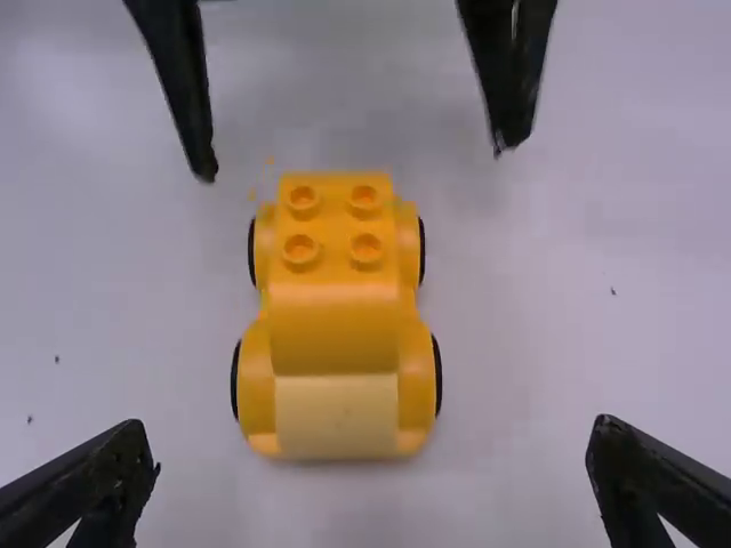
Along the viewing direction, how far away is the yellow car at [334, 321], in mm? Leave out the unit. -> 109
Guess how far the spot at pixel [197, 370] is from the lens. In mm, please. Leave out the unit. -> 156
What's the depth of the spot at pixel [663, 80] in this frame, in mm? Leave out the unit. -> 254
